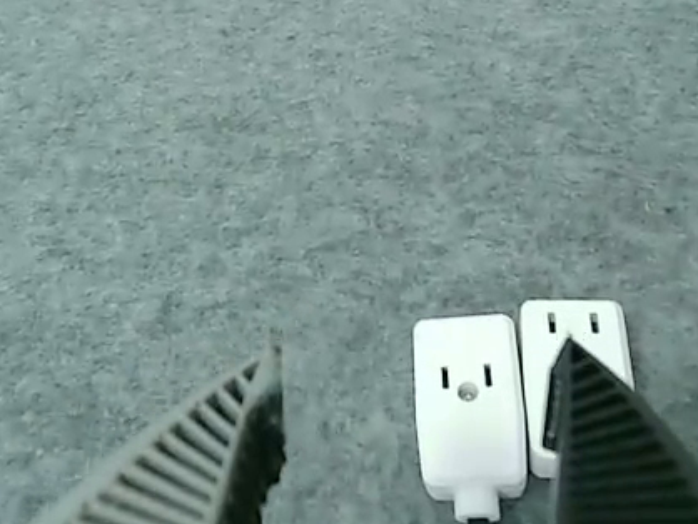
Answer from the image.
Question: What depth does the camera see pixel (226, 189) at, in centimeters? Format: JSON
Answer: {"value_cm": 29.2}

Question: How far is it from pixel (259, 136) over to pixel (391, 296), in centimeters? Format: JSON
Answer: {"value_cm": 9.8}

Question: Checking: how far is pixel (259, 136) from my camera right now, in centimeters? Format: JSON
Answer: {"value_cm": 30.9}

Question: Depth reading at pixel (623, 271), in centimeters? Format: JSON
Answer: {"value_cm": 25.2}

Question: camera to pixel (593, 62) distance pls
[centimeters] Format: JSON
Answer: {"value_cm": 31.9}

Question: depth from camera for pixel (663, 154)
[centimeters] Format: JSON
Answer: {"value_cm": 28.3}

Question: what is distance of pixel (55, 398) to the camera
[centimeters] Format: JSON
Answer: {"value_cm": 24.4}

